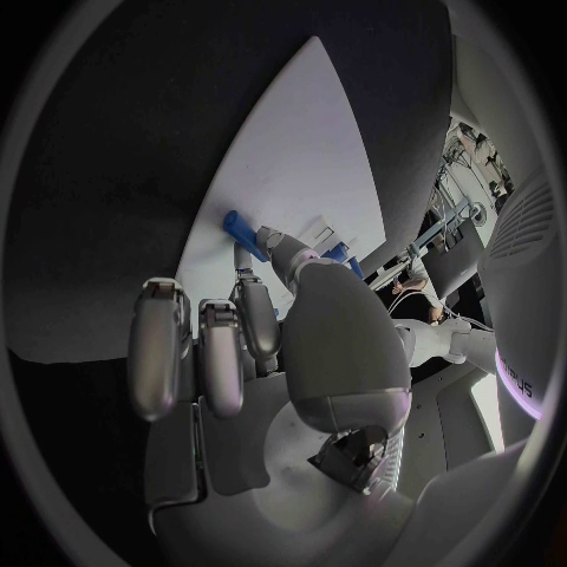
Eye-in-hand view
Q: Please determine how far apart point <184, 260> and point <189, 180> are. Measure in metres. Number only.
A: 0.062
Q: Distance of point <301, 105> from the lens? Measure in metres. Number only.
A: 0.067
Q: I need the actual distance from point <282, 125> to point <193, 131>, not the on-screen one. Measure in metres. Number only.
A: 0.049
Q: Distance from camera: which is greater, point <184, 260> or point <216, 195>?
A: point <184, 260>
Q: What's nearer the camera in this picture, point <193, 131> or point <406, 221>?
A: point <193, 131>
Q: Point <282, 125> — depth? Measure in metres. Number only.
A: 0.074
